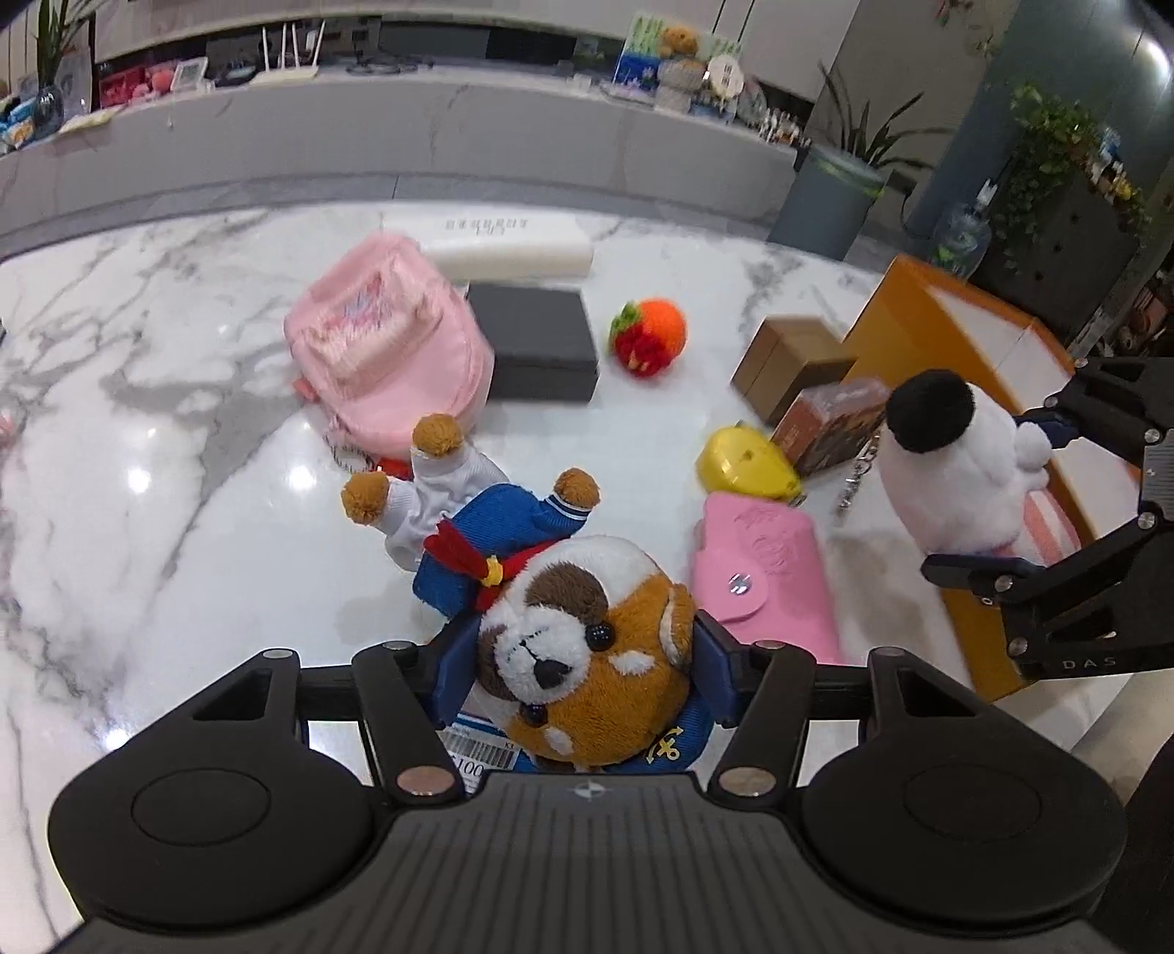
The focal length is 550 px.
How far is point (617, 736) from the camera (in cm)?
11.7
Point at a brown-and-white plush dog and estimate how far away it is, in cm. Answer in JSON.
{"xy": [579, 646], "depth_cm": 11.9}
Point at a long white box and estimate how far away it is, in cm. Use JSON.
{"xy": [507, 246], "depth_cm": 37.0}
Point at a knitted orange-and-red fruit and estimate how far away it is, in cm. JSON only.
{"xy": [649, 337], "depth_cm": 31.5}
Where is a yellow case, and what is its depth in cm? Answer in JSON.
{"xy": [745, 466], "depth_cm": 27.7}
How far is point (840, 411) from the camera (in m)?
0.277
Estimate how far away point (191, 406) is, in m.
0.249
